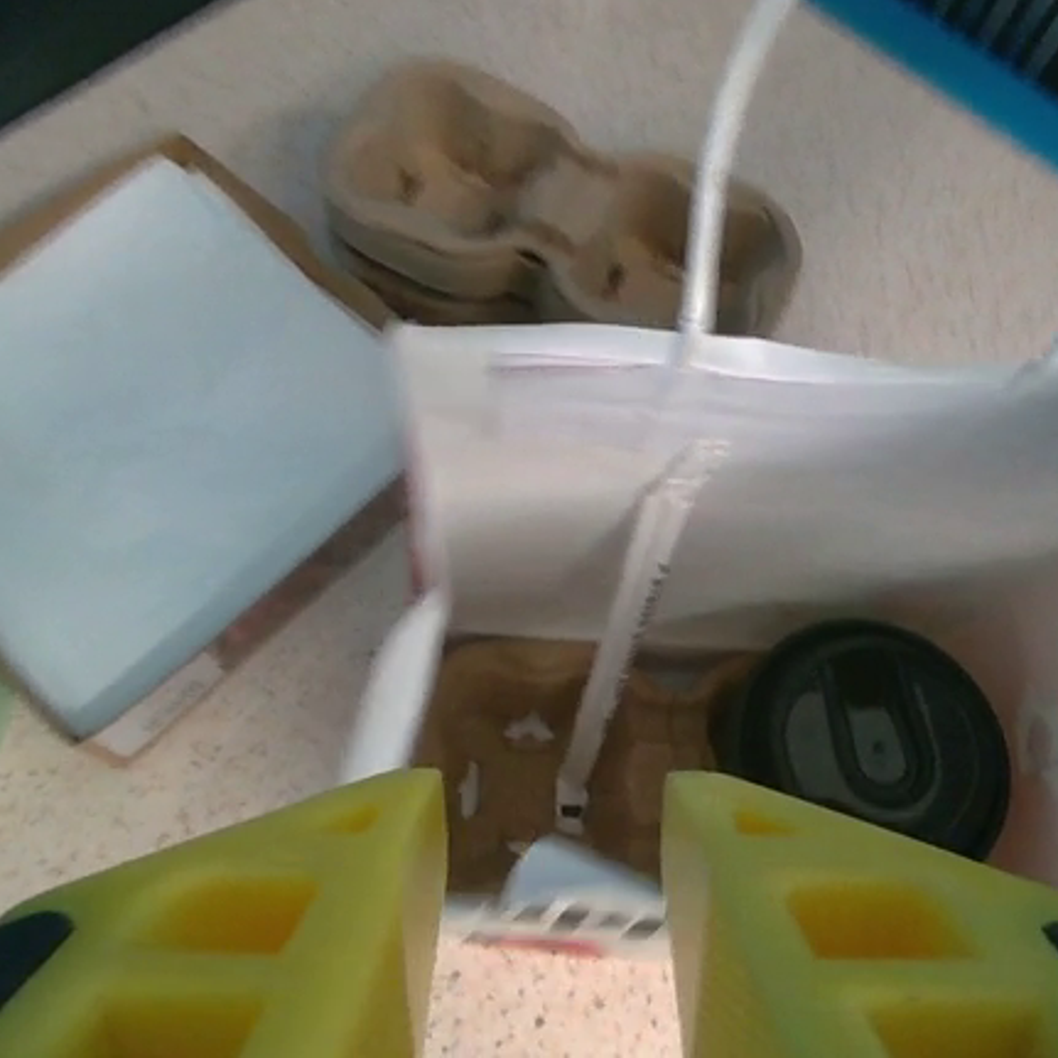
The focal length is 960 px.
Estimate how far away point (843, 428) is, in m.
0.221
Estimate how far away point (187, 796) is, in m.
0.392
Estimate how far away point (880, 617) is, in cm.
34.6
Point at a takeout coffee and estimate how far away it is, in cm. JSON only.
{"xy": [865, 740], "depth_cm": 30.0}
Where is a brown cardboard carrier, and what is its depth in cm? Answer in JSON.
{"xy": [516, 740], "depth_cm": 40.7}
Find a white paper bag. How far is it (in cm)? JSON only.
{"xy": [909, 482], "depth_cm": 24.8}
